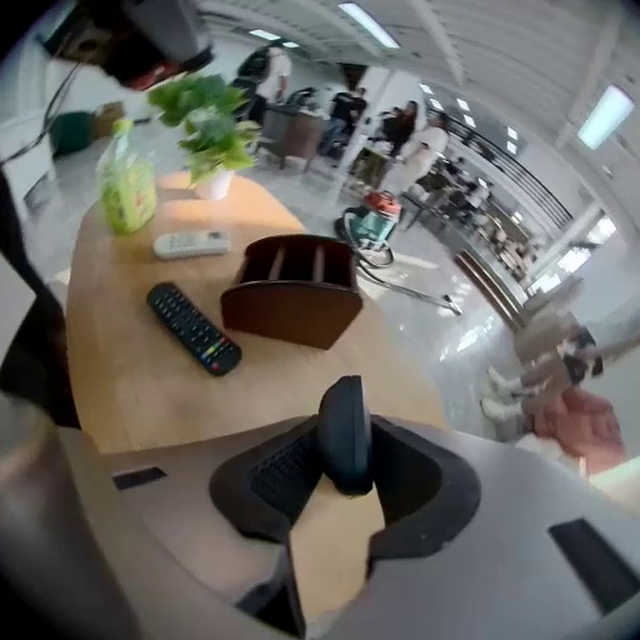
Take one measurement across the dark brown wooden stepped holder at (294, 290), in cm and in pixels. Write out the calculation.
Actual size ~ 14.2 cm
Edges: (283, 339), (306, 235)
Apparent size = sqrt((306 - 283)**2 + (339 - 235)**2) = 107 px
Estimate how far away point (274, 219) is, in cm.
42.0
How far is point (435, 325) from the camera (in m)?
1.36
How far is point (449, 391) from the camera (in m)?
1.04
